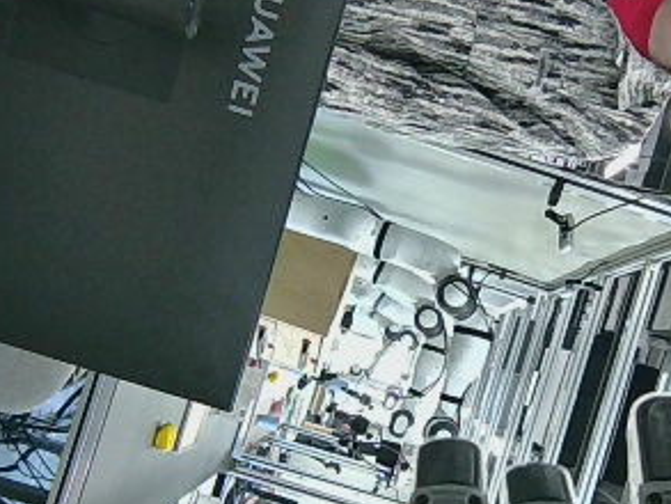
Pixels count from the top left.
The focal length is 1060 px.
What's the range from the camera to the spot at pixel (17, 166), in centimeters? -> Approx. 80.3 centimeters.
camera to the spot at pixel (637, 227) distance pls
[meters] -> Approx. 2.533 meters.
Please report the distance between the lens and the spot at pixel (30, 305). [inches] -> Approx. 32.1 inches.
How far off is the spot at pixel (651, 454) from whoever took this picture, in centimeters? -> Approx. 21.0 centimeters.
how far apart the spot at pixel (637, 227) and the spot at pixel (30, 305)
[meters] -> Approx. 1.969 meters.
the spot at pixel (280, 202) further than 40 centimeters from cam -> Yes.
